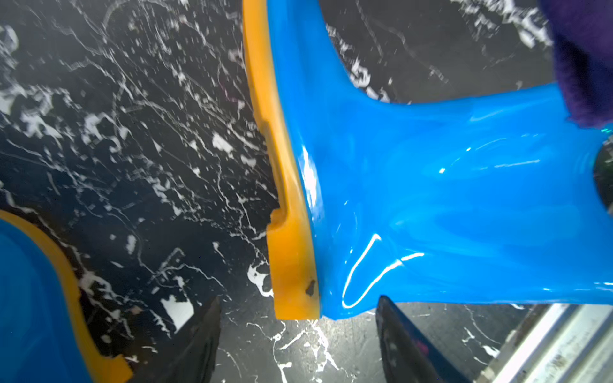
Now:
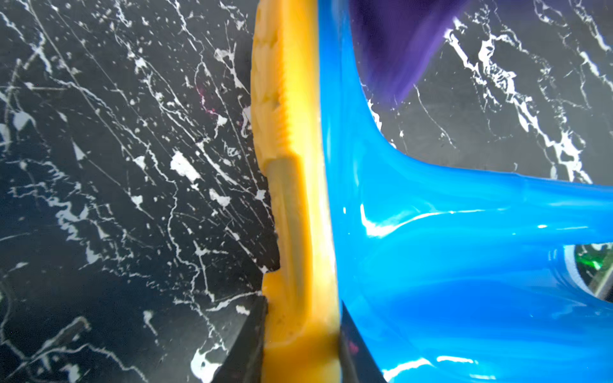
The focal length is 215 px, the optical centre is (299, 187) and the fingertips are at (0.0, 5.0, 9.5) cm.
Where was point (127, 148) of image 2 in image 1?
[185, 138]
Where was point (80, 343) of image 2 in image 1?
[181, 264]
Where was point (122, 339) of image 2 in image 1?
[203, 260]
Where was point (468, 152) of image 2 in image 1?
[461, 82]
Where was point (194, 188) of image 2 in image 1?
[231, 157]
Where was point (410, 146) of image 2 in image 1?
[400, 90]
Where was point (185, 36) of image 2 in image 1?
[206, 49]
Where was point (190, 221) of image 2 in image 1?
[232, 180]
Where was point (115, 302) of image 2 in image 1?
[195, 237]
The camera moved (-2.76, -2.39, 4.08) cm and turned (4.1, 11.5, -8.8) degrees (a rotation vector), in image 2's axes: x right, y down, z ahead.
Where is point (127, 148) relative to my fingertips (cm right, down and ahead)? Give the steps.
Match in image 1: (185, 138)
Lens distortion: small
Without the rotation = (185, 138) rotated by (-4.1, -11.5, 8.8) degrees = (135, 126)
Disparity in y = 126 - 148 = -22 px
Pixels from centre = 126 - 187 = -61 px
Depth = (focal length × move down - pixels from centre × move ahead) / disparity = (215 × (-2.39) - (-61) × 4.08) / (-22) = (-513.85 - (-248.88)) / (-22) = -264.97 / (-22) = 12.0 cm
Right of the camera = (x - centre x) × depth / focal length = (127 - 299) × 12.0 / 215 = -9.6 cm
Down from the camera = (y - centre y) × depth / focal length = (148 - 187) × 12.0 / 215 = -2.2 cm
Offset = (right, down, depth) - fingertips = (-9.6, -2.2, 12.0) - (0.0, 5.0, 9.5) = (-9.6, -7.2, 2.5) cm
Would the fingertips close on that exact spot? no
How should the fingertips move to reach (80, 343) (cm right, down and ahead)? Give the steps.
Match in image 1: (181, 264)
Lens distortion: small
Without the rotation = (181, 264) rotated by (-4.1, -11.5, 8.8) degrees = (98, 269)
Disparity in y = 269 - 343 = -74 px
Pixels from centre = 269 - 187 = 82 px
Depth = (focal length × move down - pixels from centre × move ahead) / disparity = (215 × (-2.39) - 82 × 4.08) / (-74) = (-513.85 - 334.56) / (-74) = -848.41 / (-74) = 11.5 cm
Right of the camera ≈ -11.8 cm
Down from the camera ≈ 7.9 cm
Offset = (right, down, depth) - fingertips = (-11.8, 7.9, 11.5) - (0.0, 5.0, 9.5) = (-11.8, 2.9, 2.0) cm
Would the fingertips close on that exact spot? no
